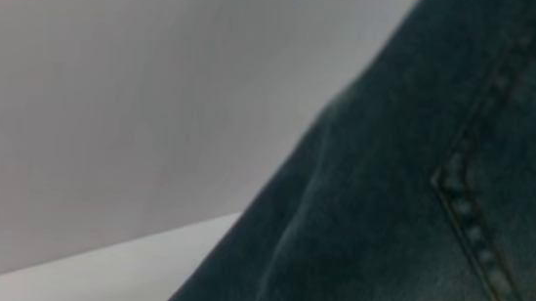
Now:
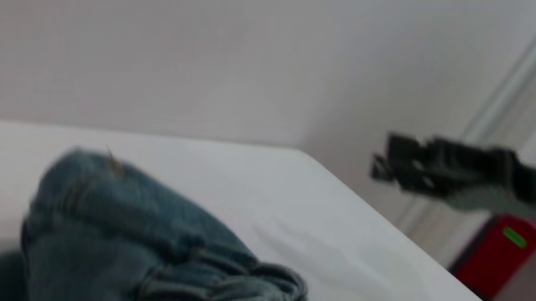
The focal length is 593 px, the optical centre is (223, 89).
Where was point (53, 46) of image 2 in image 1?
[288, 129]
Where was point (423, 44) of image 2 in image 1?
out of view
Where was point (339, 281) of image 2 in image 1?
out of view
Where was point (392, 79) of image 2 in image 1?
out of view
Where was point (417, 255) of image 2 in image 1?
out of view
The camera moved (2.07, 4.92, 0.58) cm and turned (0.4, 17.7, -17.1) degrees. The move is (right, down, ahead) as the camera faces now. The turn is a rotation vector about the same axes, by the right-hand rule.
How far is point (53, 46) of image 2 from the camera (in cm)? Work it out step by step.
Same point in image 1: (288, 129)
Lens distortion: small
Without the rotation = (288, 129) rotated by (-0.4, -17.7, 17.1) degrees = (90, 124)
Parallax in y = 124 - 46 = 78 px
Pixels from centre = 124 - 89 = 35 px
Depth = (focal length * move down - pixels from centre * move ahead) / parallax = (593 * 4.92 - 35 * 0.58) / 78 = (2917.56 - 20.3) / 78 = 2897.26 / 78 = 37.1 cm
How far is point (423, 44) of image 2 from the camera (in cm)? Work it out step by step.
Same point in image 1: out of view, so can't triangulate
Estimated depth ≈ 73.8 cm
